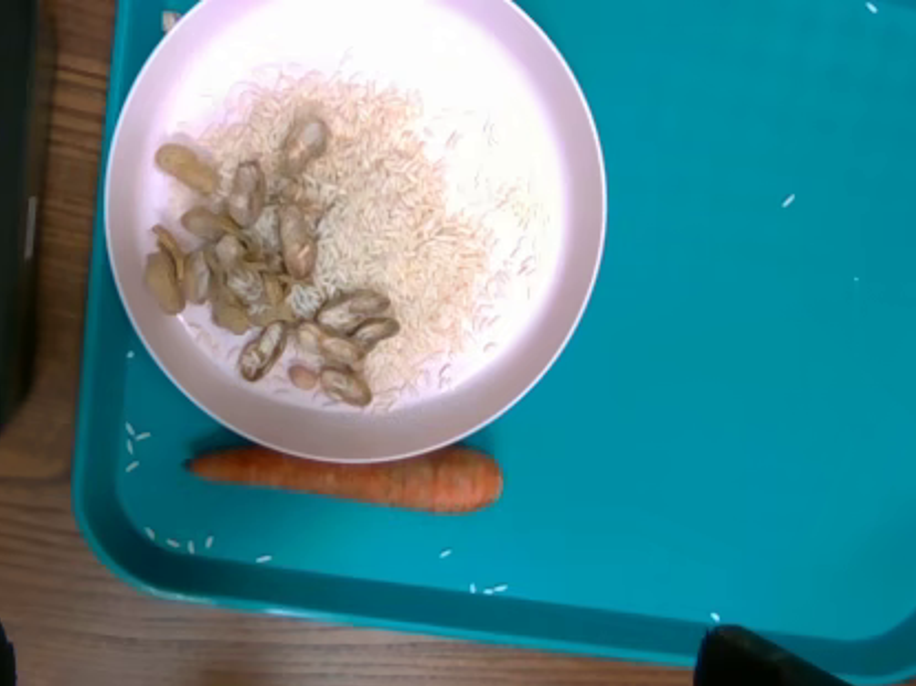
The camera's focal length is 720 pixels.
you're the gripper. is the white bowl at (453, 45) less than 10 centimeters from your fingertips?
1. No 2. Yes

1

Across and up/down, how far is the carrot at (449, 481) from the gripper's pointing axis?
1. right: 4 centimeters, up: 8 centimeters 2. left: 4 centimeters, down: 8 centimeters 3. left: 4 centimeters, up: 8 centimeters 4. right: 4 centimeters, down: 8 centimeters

4

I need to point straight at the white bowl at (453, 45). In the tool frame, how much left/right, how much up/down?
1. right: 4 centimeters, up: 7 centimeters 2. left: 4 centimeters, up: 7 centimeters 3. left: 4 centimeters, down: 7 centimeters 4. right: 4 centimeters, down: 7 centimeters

1

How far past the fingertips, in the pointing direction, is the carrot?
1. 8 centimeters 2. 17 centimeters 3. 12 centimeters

2

